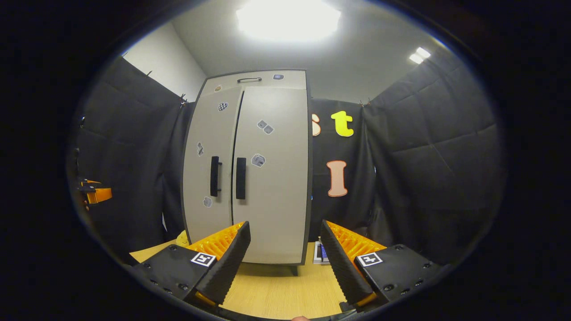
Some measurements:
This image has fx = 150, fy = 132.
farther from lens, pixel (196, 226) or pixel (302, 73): Pixel (302, 73).
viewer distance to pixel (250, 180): 0.426m.
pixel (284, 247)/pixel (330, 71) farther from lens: Pixel (330, 71).
